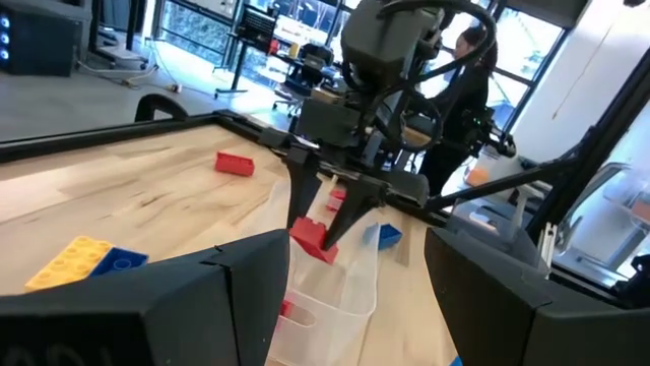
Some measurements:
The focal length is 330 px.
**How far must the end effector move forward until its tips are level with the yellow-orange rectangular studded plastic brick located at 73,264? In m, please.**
Roughly 0.132m ahead of the tips.

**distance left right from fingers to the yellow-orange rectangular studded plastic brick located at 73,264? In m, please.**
About 0.220m to the left.

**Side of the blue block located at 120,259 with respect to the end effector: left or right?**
Pretty sure it's left.

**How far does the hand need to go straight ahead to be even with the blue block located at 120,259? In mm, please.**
That'd be 151mm.

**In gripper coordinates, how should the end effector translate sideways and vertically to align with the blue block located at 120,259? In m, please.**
You'd move 0.195m to the left and 0.104m down.

